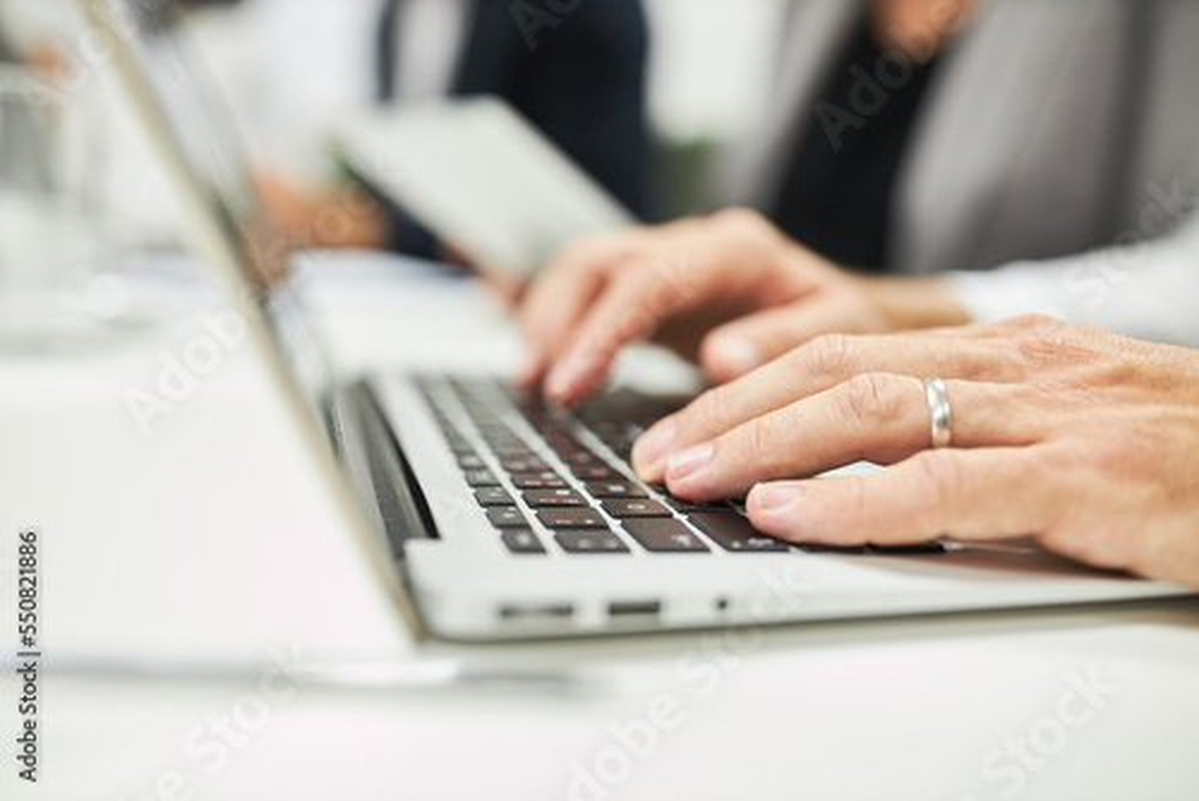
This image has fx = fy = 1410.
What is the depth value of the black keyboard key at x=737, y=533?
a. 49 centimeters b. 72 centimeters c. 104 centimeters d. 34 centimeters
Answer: d.
